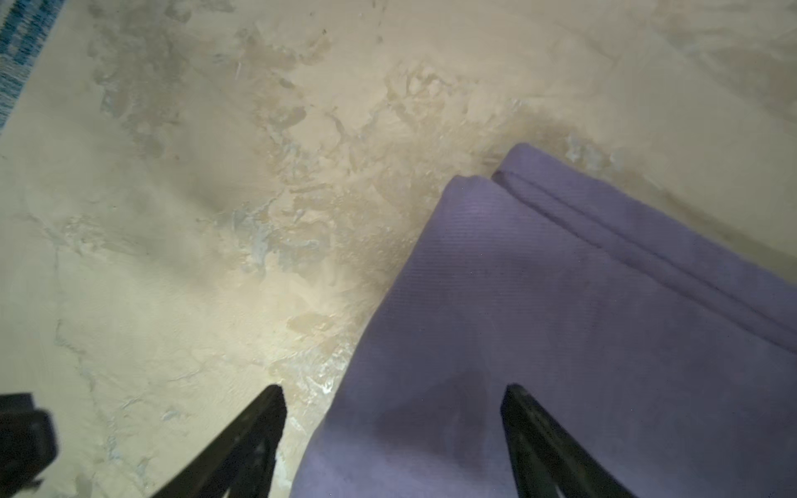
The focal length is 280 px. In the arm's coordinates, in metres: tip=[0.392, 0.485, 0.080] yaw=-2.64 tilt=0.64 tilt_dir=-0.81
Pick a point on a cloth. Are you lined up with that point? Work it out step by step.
Cloth: pixel (557, 291)
Spot straight below the gripper: (415, 364)
Offset right in the image ≈ 0.066 m
Offset up in the image ≈ 0.037 m
Image right, in the arm's axes = (cos(yaw), sin(yaw)) = (cos(-2.64), sin(-2.64)) = (-0.877, -0.481)
Image up, in the arm's axes = (-sin(yaw), cos(yaw)) = (0.481, -0.877)
Move = offset right × image right + offset up × image up = 0.066 × (-0.877, -0.481) + 0.037 × (0.481, -0.877) = (-0.040, -0.064) m
Target = tip + move = (0.392, 0.485) + (-0.040, -0.064) = (0.352, 0.421) m
Distance to move = √((-0.040)² + (-0.064)²) = 0.075 m
Lined up (within 0.02 m)? 0.075 ≥ 0.02, so no
